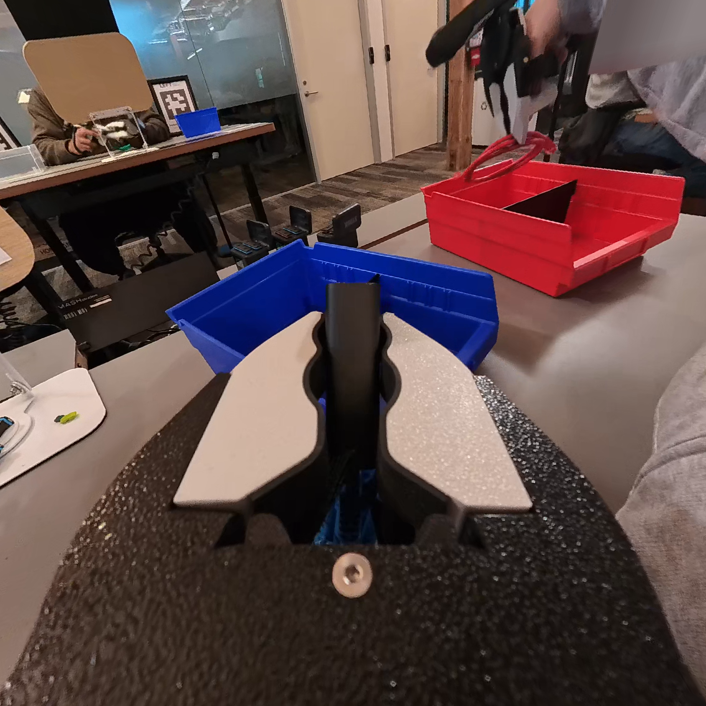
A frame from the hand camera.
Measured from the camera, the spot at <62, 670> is 4.3 centimeters away.
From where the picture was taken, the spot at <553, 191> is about 53.0 centimeters away.
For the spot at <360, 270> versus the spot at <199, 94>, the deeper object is the spot at <199, 94>.
